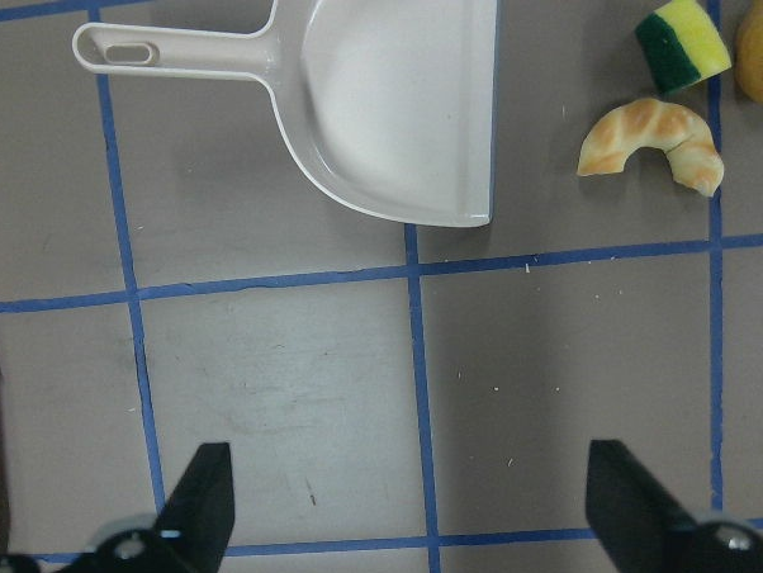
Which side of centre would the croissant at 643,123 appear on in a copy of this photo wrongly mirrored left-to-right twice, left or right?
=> right
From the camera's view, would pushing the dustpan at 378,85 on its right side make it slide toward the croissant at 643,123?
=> no
